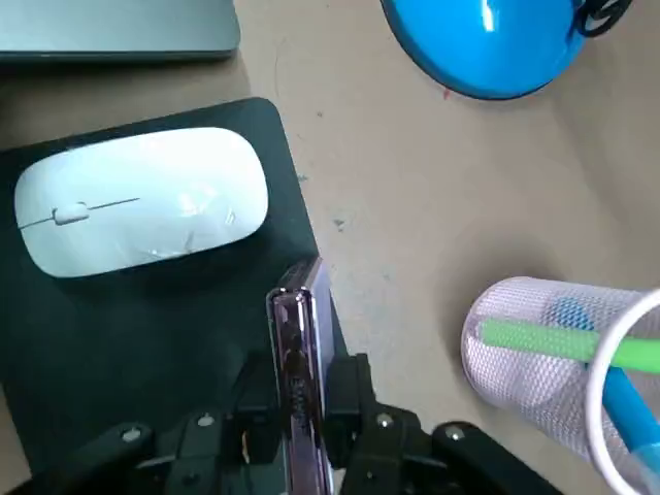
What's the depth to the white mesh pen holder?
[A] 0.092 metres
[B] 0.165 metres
B
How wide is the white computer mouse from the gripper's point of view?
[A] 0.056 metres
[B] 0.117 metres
A
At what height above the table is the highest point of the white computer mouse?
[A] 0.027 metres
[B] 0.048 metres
A
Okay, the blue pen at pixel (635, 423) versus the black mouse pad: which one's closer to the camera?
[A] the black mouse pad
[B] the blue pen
B
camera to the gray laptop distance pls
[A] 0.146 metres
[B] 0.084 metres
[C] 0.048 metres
A
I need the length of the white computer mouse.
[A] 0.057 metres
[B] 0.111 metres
B
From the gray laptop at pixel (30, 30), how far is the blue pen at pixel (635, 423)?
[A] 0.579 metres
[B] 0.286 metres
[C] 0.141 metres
B
